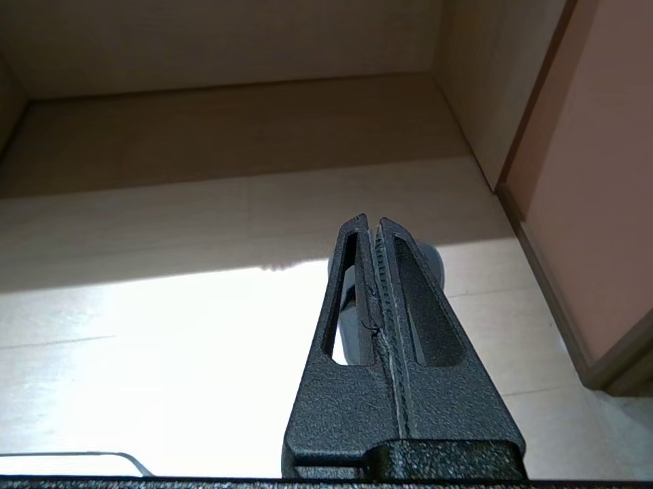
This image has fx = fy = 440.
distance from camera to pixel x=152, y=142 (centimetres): 113
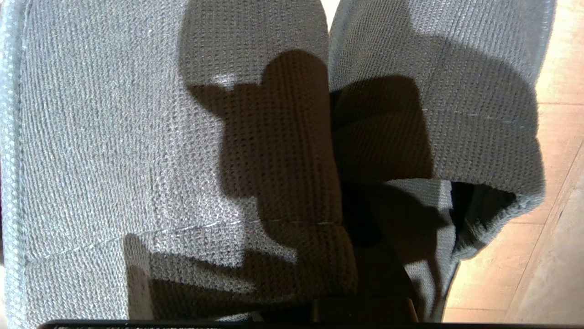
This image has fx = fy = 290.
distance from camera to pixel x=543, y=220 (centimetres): 48
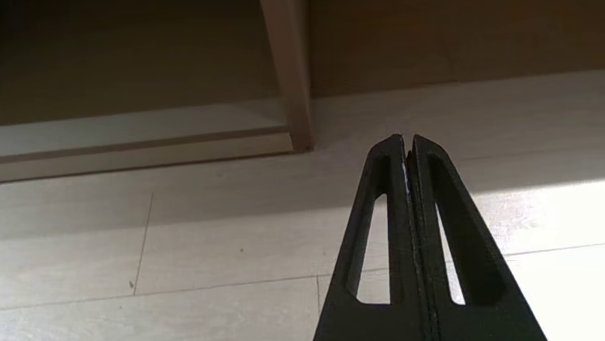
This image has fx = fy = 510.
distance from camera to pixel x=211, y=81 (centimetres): 98
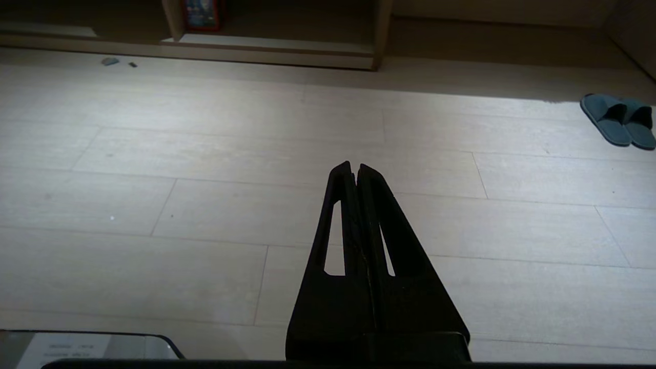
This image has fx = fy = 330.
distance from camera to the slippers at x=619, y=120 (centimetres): 119
